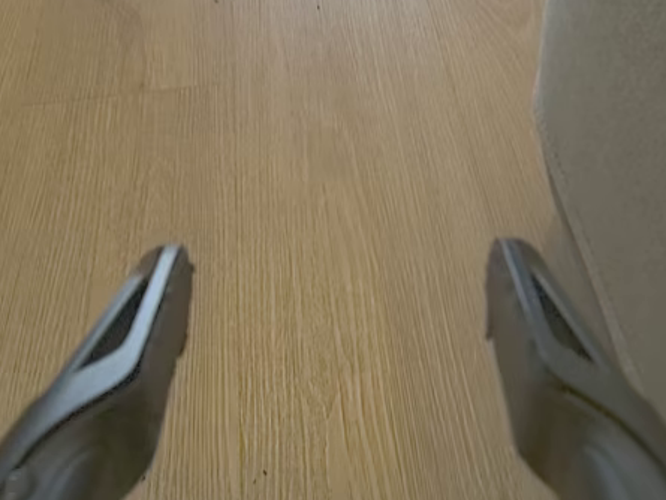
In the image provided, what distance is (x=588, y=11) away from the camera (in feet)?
0.970

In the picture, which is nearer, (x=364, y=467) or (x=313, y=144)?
(x=364, y=467)

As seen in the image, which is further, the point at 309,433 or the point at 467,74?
the point at 467,74

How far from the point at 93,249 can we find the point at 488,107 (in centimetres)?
31.8

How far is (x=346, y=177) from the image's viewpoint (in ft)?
1.810

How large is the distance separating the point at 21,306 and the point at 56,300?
0.93 inches

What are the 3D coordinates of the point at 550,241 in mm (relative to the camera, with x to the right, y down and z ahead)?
(147, -6, 506)

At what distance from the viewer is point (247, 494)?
17.22 inches

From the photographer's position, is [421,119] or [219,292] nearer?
[219,292]

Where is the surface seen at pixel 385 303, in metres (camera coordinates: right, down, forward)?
(0.035, 0.034, 0.493)

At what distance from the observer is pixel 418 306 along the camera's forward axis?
49.0 cm

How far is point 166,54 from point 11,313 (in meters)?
0.261

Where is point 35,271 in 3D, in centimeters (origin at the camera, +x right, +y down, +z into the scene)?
(-20.9, 1.5, 53.0)

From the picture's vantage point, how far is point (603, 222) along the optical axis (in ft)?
1.037

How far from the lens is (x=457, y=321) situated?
482 mm

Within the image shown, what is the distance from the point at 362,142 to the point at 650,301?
318 mm

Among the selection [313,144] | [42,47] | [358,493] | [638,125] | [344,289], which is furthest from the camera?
[42,47]

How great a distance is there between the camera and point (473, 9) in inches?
25.27

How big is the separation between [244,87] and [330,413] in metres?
0.287

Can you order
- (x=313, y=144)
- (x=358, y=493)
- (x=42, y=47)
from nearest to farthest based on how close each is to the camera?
(x=358, y=493), (x=313, y=144), (x=42, y=47)

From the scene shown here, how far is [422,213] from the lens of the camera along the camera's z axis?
53.0 centimetres

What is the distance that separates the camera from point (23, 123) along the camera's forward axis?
610 mm

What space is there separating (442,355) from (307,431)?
0.307 ft
